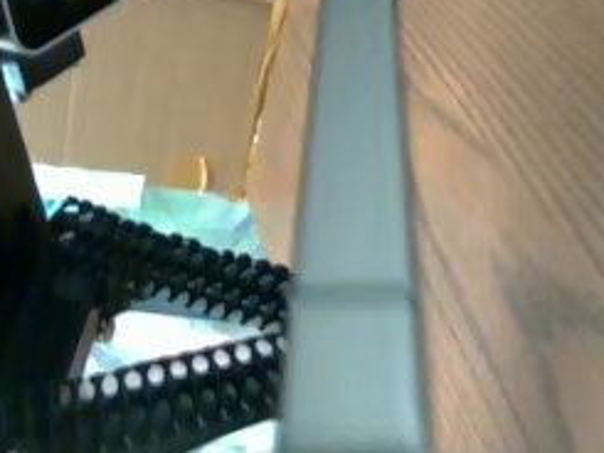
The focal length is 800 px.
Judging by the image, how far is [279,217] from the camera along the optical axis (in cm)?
69.7

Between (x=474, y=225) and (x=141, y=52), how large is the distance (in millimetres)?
463

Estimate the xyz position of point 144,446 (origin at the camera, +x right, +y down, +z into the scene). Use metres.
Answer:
(-0.026, 0.037, 0.138)

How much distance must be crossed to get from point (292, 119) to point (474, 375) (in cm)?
36.2

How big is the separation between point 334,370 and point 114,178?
0.787 meters

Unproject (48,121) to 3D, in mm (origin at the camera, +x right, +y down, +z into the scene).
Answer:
(-236, -99, 762)

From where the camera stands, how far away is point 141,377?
0.146 m

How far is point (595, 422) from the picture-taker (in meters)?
0.279

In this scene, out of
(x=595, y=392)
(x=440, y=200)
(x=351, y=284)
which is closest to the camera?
(x=351, y=284)

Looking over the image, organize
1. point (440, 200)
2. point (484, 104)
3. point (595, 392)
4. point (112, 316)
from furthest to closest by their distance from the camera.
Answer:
point (440, 200) > point (484, 104) > point (595, 392) > point (112, 316)

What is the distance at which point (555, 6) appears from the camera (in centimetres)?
32.1

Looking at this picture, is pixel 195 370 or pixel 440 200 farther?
pixel 440 200

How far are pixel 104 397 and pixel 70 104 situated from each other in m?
0.657

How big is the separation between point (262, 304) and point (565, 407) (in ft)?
0.592

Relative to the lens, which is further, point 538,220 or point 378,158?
point 538,220

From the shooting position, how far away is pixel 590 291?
287 mm

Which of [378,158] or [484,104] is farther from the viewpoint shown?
[484,104]

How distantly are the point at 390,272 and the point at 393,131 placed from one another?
1.6 centimetres

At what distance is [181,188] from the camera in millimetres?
826

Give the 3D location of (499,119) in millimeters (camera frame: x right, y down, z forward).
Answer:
(90, -49, 359)

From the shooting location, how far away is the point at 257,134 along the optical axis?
789mm

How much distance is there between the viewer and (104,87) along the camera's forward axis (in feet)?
2.478

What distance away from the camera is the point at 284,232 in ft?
2.224
